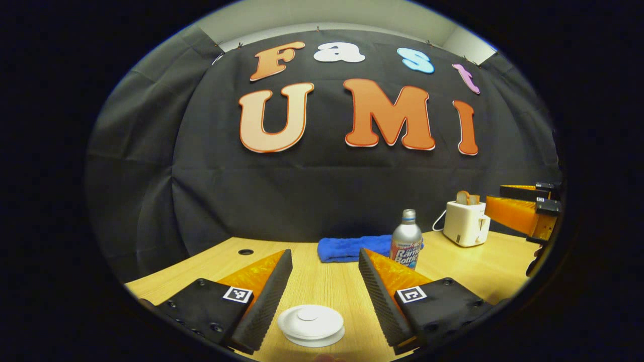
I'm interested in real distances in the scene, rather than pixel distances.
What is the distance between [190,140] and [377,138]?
79.5cm

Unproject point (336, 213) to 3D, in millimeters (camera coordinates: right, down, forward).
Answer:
(52, 125, 604)

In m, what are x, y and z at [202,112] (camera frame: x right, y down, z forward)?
(-0.571, -0.388, 0.527)

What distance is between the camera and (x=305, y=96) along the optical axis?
0.541 m

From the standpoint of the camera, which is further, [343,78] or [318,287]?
[343,78]

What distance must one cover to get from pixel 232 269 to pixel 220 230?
333 mm

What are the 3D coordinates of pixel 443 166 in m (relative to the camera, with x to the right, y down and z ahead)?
(0.498, -0.084, 0.529)

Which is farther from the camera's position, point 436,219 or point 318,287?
point 436,219

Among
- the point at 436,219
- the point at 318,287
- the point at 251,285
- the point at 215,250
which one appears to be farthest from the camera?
the point at 436,219

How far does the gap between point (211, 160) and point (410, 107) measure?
875 mm

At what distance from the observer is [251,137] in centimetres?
58.2

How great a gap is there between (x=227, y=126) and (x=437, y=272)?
95.7 cm

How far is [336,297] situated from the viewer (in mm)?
262

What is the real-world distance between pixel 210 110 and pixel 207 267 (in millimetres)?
737

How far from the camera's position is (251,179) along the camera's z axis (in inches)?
23.30

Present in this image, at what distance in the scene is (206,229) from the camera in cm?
57.4

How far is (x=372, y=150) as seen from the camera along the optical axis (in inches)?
21.95

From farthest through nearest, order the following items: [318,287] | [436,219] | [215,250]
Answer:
1. [436,219]
2. [215,250]
3. [318,287]

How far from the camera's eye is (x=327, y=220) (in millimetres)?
610

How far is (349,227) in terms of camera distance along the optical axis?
60.7 centimetres

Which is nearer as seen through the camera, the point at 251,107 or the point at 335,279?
the point at 335,279

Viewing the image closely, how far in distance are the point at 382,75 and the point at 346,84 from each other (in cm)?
18.6

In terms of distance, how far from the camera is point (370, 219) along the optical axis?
23.39 inches
